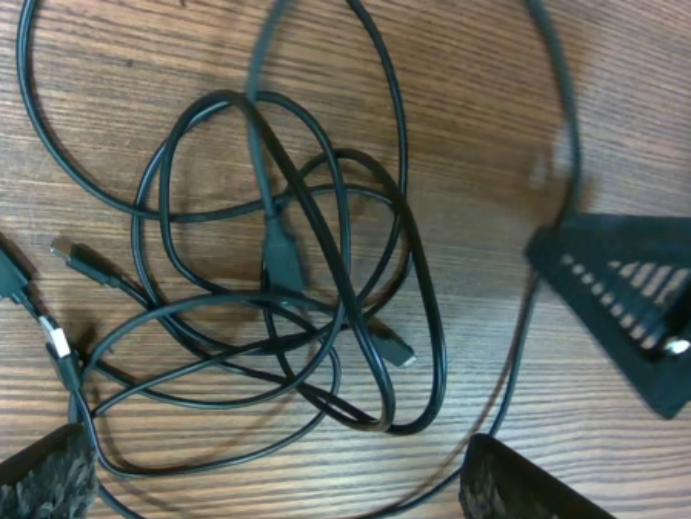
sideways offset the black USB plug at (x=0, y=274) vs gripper Left by 0.099 meters.
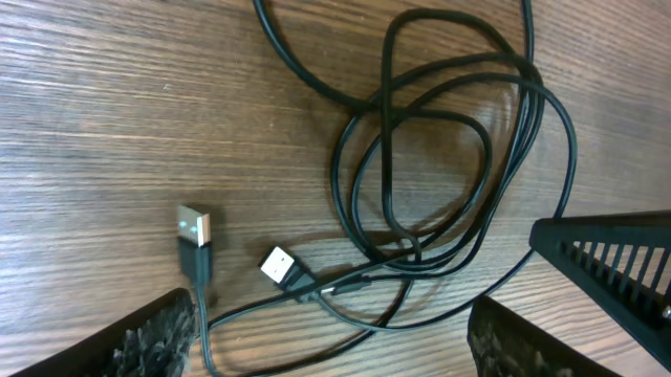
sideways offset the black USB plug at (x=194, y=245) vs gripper Left by 0.052 meters.
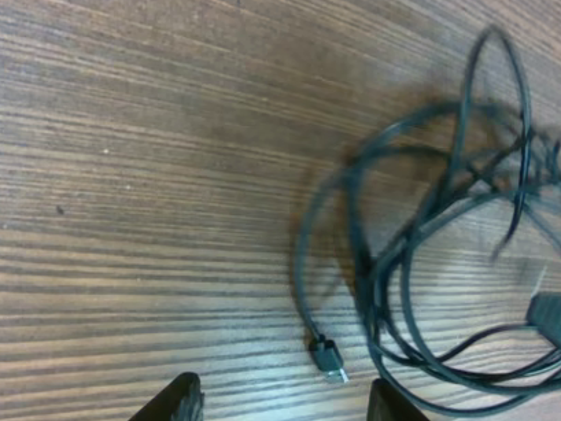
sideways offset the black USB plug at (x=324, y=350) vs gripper Right by 0.019 meters.
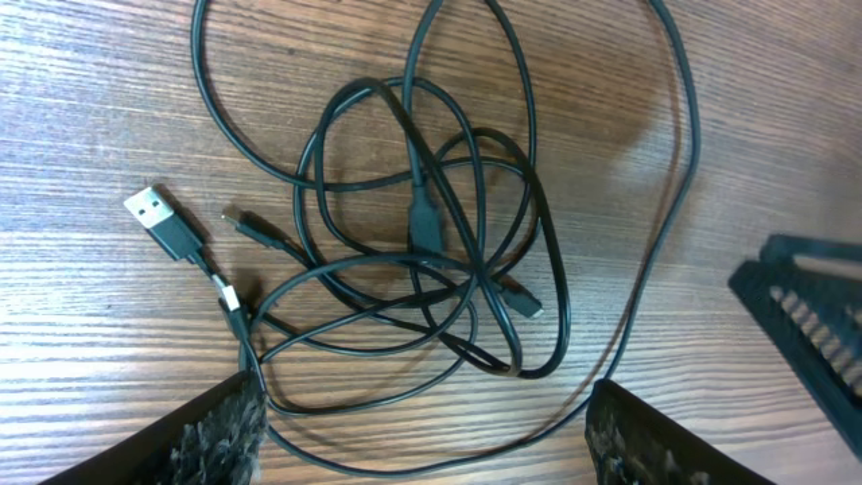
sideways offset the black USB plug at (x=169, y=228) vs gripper Left by 0.103 meters.
